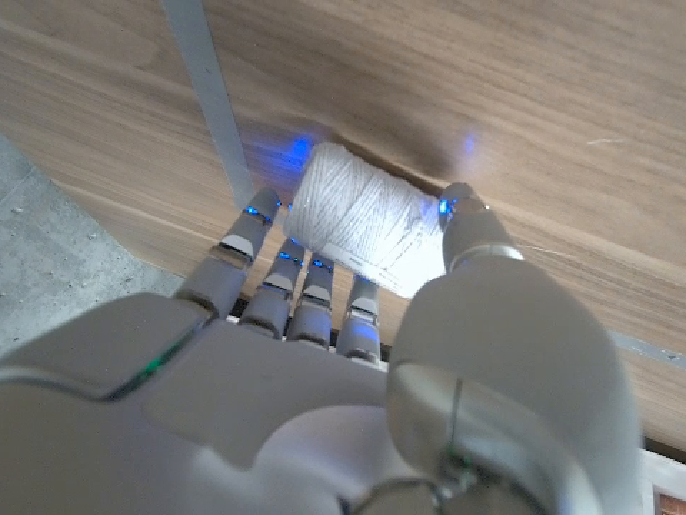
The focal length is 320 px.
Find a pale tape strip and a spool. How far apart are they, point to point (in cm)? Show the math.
Pale tape strip: pixel (210, 99), depth: about 16.5 cm
Spool: pixel (352, 226), depth: about 14.1 cm
Offset in the image plane: about 9.8 cm
Depth offset = 16.5 - 14.1 = 2.4 cm
Distance = sqrt(offset in the image plane^2 + depth offset^2) = sqrt(9.8^2 + 2.4^2) = 10.1 cm
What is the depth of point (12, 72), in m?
0.20
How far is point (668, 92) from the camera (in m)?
0.10
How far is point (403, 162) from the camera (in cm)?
16.0
